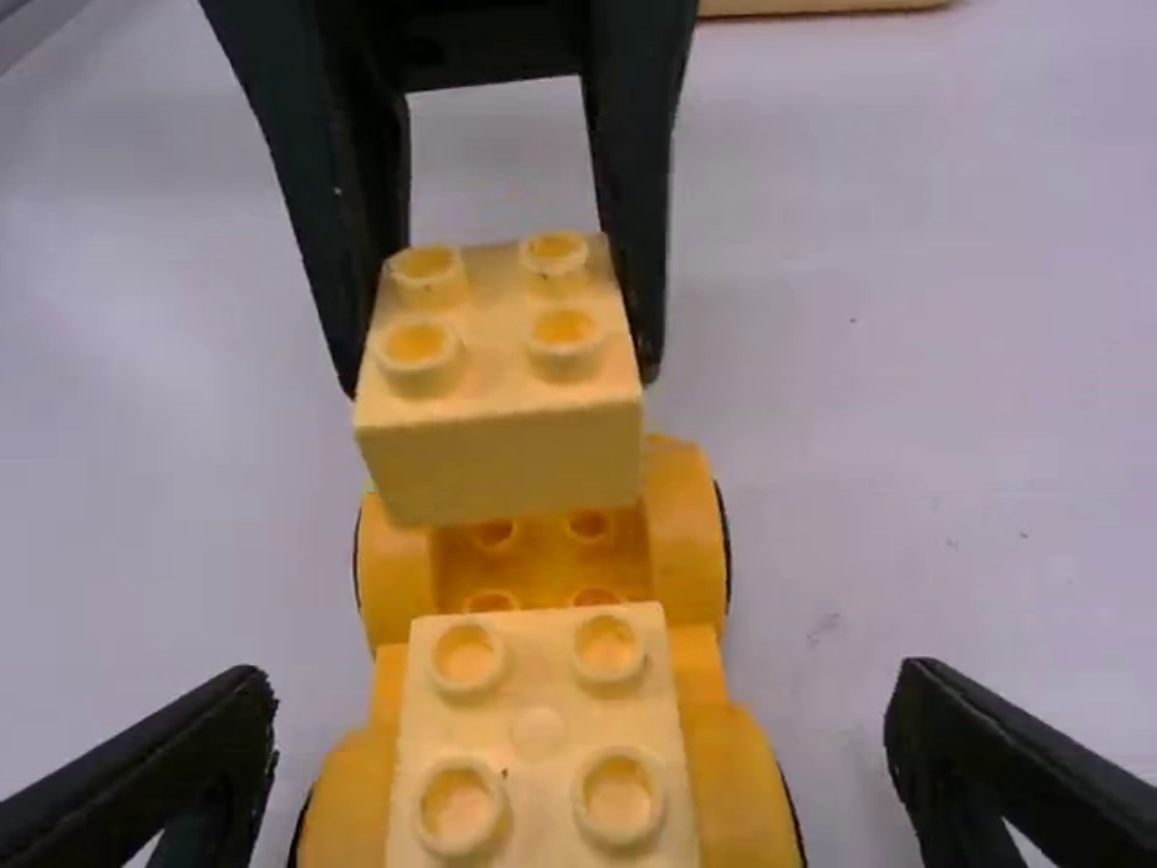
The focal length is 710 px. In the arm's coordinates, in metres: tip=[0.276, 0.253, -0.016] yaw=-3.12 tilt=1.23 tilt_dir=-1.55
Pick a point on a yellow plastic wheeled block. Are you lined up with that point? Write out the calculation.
Yellow plastic wheeled block: pixel (653, 550)
Going straight down, the gripper lands at: (585, 702)
Offset right in the picture ≈ 0.010 m
Offset up in the picture ≈ 0.022 m
Picture right, in the arm's axes = (cos(yaw), sin(yaw)) = (cos(-3.12), sin(-3.12)) = (-1.000, -0.022)
Picture up, in the arm's axes = (-sin(yaw), cos(yaw)) = (0.022, -1.000)
Move = offset right * picture right + offset up * picture up = 0.010 * (-1.000, -0.022) + 0.022 * (0.022, -1.000) = (-0.010, -0.022) m
Target = tip + move = (0.276, 0.253) + (-0.010, -0.022) = (0.266, 0.231) m
Distance to move = sqrt((-0.010)^2 + (-0.022)^2) = 0.024 m
Lined up (within 0.02 m)? 0.024 >= 0.02, so no
